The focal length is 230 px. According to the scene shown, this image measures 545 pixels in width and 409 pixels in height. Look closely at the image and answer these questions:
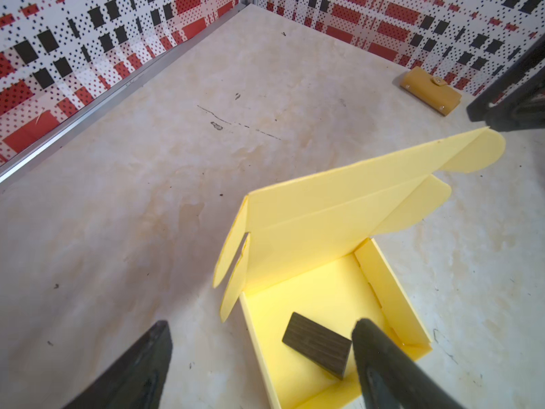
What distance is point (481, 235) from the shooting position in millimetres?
332

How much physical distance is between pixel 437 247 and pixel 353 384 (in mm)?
201

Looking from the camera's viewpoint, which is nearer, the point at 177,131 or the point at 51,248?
the point at 51,248

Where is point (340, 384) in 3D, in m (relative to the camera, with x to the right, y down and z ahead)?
(0.061, 0.154, 0.215)

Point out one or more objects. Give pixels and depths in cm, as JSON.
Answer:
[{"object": "small black block", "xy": [315, 348], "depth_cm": 22.4}]

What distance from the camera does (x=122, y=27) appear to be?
0.369 meters

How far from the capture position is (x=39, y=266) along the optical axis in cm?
22.7

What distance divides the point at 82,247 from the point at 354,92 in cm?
47.9

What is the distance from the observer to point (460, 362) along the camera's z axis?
0.250 m

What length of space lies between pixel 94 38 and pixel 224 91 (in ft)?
0.673

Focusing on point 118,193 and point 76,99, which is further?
point 76,99

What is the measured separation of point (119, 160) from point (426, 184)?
0.347 meters

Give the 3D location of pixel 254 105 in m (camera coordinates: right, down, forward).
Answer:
(-0.031, -0.156, 0.387)

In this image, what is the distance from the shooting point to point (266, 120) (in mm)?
374

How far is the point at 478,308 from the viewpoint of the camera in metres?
0.281

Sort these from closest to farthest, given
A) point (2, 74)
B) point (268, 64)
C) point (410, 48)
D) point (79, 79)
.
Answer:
point (2, 74) → point (79, 79) → point (268, 64) → point (410, 48)

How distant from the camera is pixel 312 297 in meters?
0.255

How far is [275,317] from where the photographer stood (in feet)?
0.787
